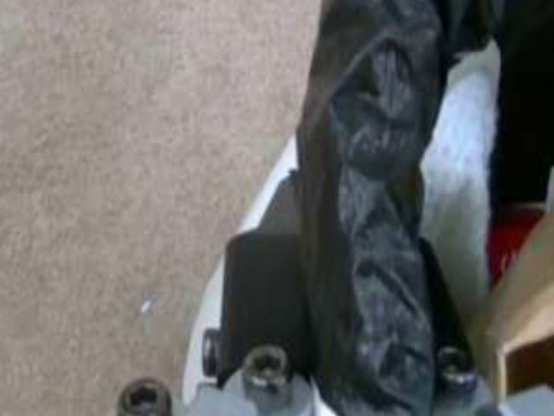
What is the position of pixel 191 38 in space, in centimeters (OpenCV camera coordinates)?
(-7.1, -10.5, 51.5)

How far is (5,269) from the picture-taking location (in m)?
0.393

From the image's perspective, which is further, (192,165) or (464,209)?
(192,165)

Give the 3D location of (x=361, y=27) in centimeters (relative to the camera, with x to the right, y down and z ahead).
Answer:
(1.4, -2.3, 10.7)

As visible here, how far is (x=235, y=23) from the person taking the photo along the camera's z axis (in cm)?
54.0

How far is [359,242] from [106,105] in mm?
398

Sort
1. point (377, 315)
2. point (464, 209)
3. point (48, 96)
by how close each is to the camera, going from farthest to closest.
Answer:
point (48, 96) → point (464, 209) → point (377, 315)

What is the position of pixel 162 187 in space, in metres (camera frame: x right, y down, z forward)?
(-0.084, -0.011, 0.458)

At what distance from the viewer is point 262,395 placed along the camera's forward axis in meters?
0.091

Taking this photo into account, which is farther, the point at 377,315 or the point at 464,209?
the point at 464,209

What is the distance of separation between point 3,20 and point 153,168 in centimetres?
13.6

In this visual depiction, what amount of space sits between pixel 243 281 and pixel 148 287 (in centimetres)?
32.8

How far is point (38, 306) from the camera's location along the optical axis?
394 millimetres

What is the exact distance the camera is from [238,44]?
1.750ft

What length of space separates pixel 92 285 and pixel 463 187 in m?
0.318

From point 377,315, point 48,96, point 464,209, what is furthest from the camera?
point 48,96

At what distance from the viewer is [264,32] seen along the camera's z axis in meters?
0.551

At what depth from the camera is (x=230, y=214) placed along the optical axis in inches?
18.62

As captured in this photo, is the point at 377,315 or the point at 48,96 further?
the point at 48,96

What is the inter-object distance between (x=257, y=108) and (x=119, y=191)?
0.439 ft

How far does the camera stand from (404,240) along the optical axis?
0.316ft

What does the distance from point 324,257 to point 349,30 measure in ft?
0.100

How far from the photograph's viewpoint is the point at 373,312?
91mm
